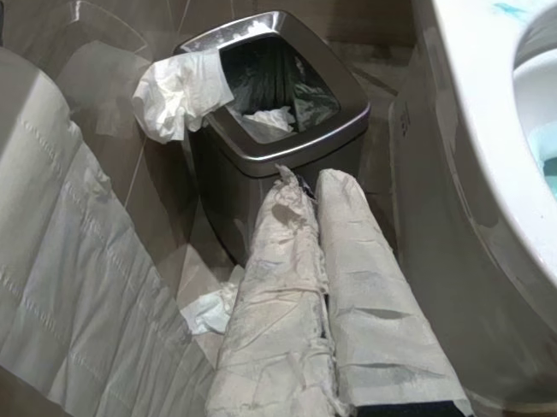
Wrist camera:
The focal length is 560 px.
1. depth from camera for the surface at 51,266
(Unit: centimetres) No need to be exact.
22
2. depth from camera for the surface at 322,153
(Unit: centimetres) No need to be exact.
62
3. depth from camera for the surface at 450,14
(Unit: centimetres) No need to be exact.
52
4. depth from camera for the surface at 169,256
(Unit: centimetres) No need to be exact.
77
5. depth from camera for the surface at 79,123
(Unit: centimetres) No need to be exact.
44
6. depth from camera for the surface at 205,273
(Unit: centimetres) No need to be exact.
84
